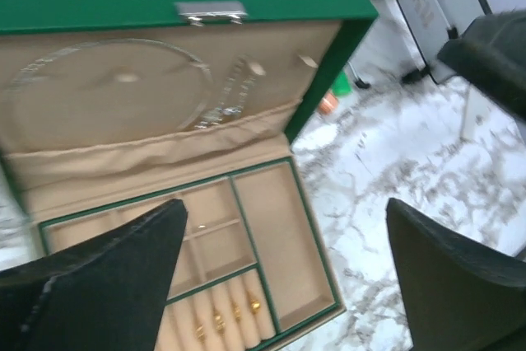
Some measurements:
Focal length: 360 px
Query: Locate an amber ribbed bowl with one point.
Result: I can't see the amber ribbed bowl here.
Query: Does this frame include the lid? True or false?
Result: True
